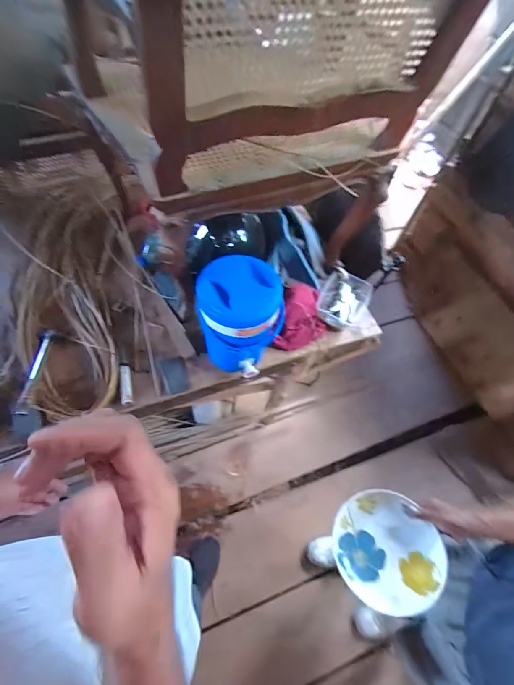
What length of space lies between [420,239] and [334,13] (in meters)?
1.611

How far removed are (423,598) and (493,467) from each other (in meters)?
1.125

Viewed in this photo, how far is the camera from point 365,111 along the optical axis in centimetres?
58.9

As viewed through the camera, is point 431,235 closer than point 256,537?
No

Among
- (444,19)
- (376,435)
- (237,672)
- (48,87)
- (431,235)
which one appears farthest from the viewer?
(431,235)

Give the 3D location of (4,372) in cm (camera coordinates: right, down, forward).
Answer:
(-60.3, 7.2, 79.0)

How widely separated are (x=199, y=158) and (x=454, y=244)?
162.1cm

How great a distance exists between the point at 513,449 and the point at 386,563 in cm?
113.2

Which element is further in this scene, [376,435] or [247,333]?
[376,435]

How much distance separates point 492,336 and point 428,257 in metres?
0.520

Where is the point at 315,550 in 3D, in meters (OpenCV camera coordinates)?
(0.208, 0.739, 1.176)

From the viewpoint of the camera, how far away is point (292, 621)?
113.1cm

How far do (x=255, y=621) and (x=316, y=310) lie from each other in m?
1.089

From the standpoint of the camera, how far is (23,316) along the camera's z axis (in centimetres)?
86.5

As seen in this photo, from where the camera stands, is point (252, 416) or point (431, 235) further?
point (431, 235)

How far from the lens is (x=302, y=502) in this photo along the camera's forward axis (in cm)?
128.5

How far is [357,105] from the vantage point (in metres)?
0.577

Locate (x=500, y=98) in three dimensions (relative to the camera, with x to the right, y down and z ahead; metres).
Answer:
(0.933, -0.935, 1.266)

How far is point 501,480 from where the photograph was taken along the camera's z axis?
1.414 metres

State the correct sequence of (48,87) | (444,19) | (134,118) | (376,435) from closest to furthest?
(444,19), (134,118), (48,87), (376,435)

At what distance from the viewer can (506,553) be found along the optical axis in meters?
0.598

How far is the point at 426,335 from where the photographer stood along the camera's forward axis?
178.9 centimetres

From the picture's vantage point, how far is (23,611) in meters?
0.281
